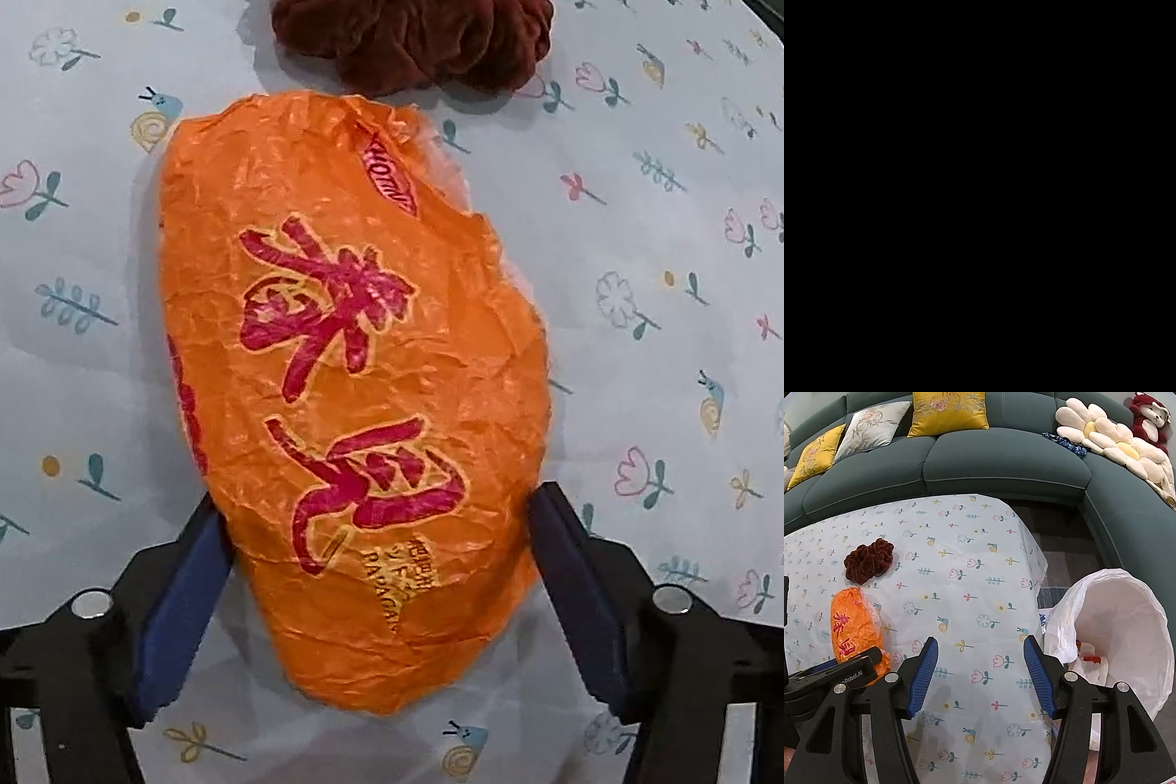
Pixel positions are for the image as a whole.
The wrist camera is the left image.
distance from camera to the dark red velvet scrunchie at (408,9)?
5.2 in.
distance from camera to the crumpled orange plastic bag at (355,394)?
3.9 in.
What does the crumpled orange plastic bag at (355,394) measure across?
3.0 in.
